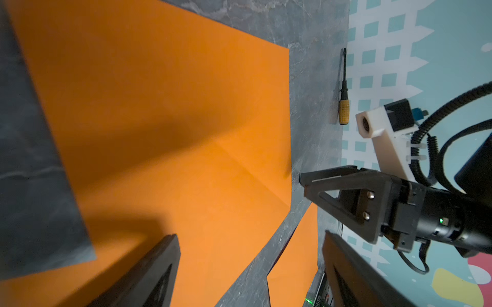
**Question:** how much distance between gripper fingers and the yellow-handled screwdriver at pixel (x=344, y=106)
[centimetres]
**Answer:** roughly 40.9cm

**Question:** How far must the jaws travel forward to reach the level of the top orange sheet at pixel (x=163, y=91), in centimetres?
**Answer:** About 3.0cm.

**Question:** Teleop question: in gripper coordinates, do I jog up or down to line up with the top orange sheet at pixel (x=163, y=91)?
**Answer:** The gripper should go up.

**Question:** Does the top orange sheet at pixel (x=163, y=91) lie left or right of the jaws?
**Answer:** I'm going with left.

